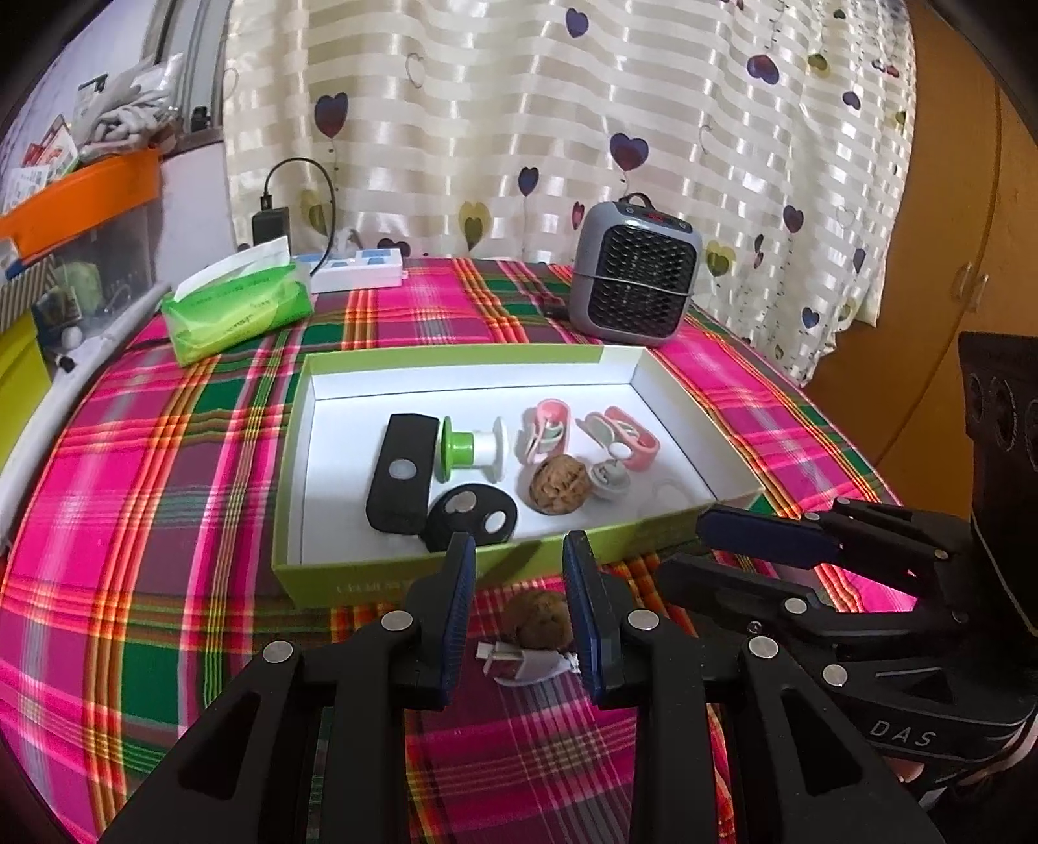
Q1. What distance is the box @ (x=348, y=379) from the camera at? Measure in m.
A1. 0.234 meters from the camera.

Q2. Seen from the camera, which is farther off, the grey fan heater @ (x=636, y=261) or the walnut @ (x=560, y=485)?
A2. It's the grey fan heater.

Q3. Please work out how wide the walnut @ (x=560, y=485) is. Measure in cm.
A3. It's about 3.1 centimeters across.

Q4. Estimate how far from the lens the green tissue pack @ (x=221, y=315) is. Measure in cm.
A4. The camera is 25.4 centimeters from the green tissue pack @ (x=221, y=315).

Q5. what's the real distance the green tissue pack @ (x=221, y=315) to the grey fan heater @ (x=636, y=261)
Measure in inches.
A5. 14.2 inches

